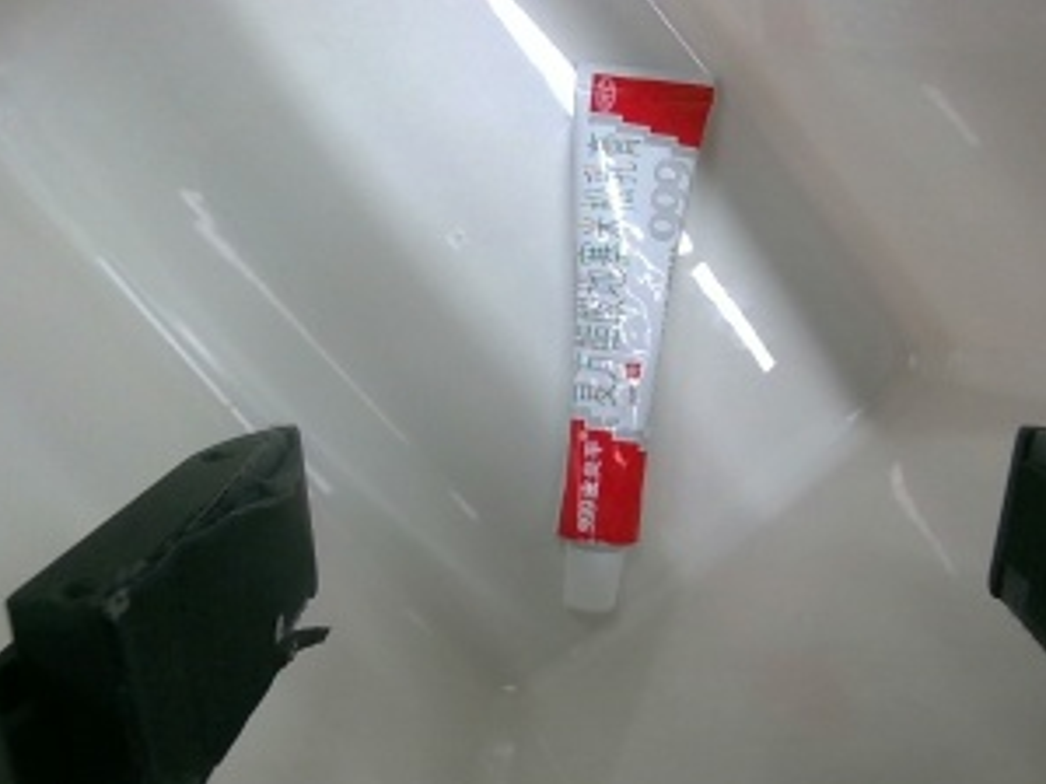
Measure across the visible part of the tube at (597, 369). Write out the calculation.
True span ≈ 13.1 cm
Opposite edges: (563, 580), (646, 80)
Span in the image = √((646 − 563)² + (580 − 80)²) = 507 px
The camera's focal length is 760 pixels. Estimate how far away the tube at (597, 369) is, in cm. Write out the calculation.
Depth = focal length × true span ÷ span in the image = 760 × 13.1 ÷ 507 = 19.6 cm
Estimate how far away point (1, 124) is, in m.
0.189
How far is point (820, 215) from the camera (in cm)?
19.6
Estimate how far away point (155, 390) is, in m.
0.197
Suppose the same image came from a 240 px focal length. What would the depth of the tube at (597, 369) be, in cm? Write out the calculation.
Depth = focal length × true span ÷ span in the image = 240 × 13.1 ÷ 507 = 6.2 cm
